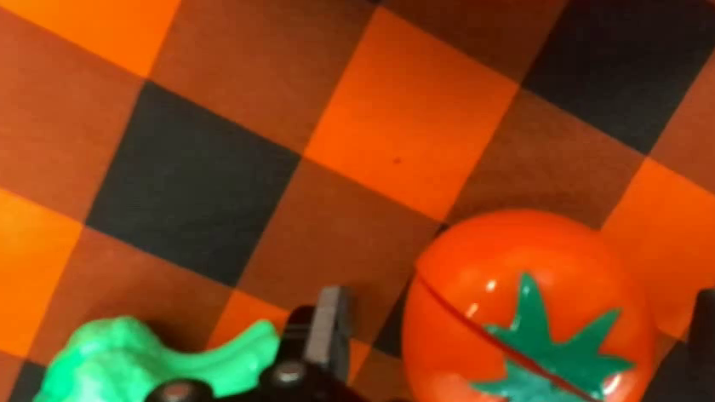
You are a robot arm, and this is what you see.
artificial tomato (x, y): (510,272)
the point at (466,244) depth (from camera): 148 mm
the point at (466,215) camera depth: 171 mm
